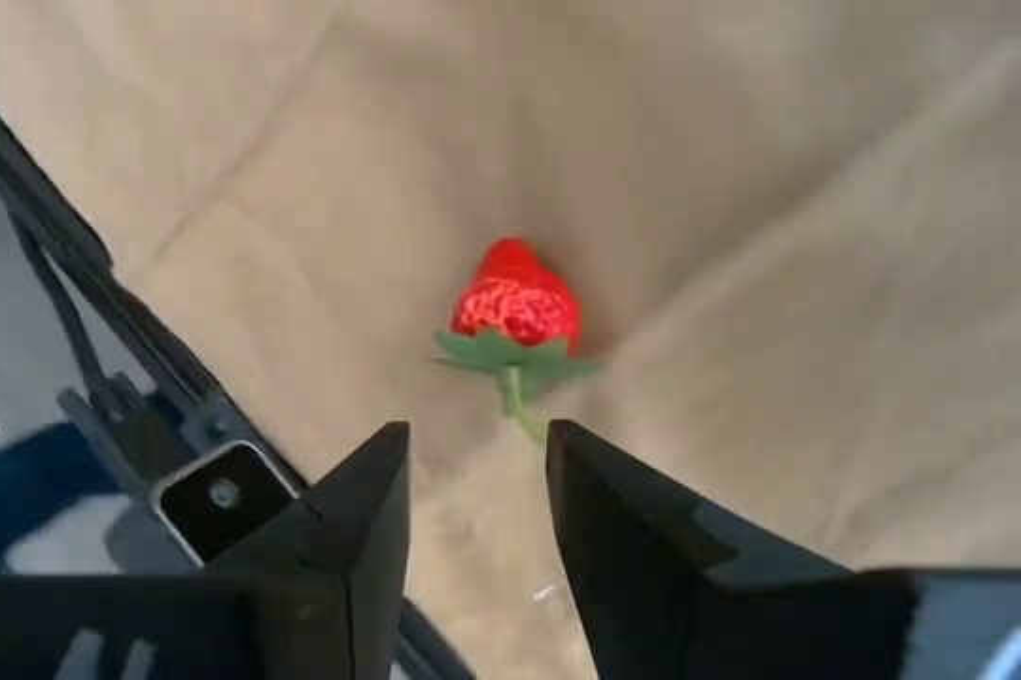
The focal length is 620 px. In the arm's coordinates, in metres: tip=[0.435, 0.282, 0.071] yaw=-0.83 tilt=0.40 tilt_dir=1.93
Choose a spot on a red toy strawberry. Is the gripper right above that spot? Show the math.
Red toy strawberry: at (511, 340)
Spot straight below the gripper: (548, 369)
Gap right in the picture ≈ -0.007 m
Gap up in the picture ≈ 0.008 m
Picture right, in the arm's axes = (cos(yaw), sin(yaw)) = (cos(-0.83), sin(-0.83)) = (0.675, -0.738)
Picture up, in the arm's axes = (-sin(yaw), cos(yaw)) = (0.738, 0.675)
Move = gap right × picture right + gap up × picture up = -0.007 × (0.675, -0.738) + 0.008 × (0.738, 0.675) = (0.001, 0.011) m
Goal = tip + move = (0.435, 0.282) + (0.001, 0.011) = (0.436, 0.293) m
Distance to move = √(0.001² + 0.011²) = 0.011 m
Lined up (within 0.02 m)? 0.011 < 0.02, so yes
